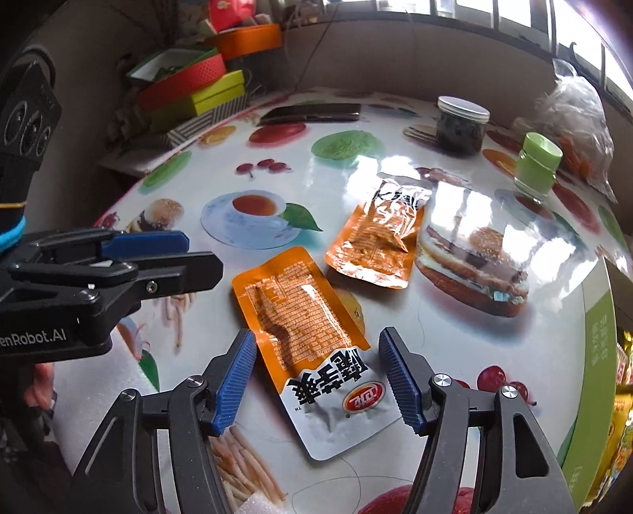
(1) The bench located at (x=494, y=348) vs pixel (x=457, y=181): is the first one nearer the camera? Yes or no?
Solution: Yes.
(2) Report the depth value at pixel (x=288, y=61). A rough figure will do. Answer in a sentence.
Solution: I'd estimate 47 cm.
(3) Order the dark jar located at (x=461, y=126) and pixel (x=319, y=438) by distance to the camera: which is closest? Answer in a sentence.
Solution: Pixel (x=319, y=438) is nearer the lens.
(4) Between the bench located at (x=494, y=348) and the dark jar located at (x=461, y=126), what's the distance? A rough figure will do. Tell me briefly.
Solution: roughly 26 cm
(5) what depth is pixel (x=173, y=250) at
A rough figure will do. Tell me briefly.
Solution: Depth: 14 cm.
